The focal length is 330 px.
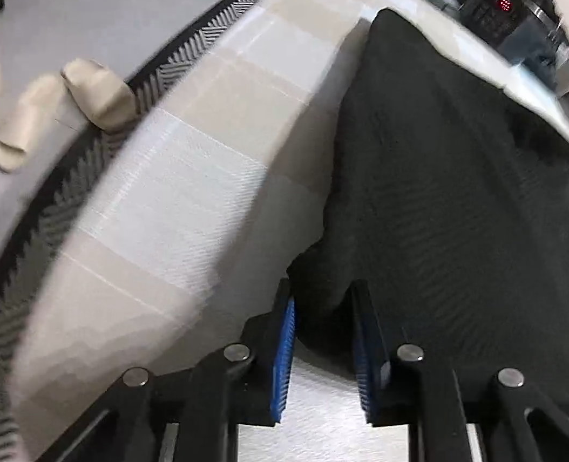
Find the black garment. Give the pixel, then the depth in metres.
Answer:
[467,215], 0.193 metres

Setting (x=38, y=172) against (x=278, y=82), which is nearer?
(x=278, y=82)

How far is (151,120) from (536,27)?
1158 millimetres

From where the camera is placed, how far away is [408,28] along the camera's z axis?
30.7 centimetres

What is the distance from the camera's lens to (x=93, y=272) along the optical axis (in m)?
0.12

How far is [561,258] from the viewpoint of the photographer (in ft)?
0.71

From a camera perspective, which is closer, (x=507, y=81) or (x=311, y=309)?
(x=311, y=309)

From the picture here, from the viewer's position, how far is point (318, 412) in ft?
0.42

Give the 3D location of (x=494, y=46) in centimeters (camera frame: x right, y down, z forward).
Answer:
(68.8, -61.2, 82.1)

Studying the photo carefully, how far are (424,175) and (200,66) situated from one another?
158 millimetres

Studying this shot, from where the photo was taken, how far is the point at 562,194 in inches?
10.56

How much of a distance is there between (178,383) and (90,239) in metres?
0.08

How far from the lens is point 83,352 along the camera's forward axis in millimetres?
105

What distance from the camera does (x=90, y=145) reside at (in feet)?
2.04

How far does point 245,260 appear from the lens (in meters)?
0.15

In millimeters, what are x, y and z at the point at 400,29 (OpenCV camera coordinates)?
(121, -216, 296)

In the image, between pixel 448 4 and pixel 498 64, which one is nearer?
pixel 498 64

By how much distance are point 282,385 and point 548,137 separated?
39.0 cm
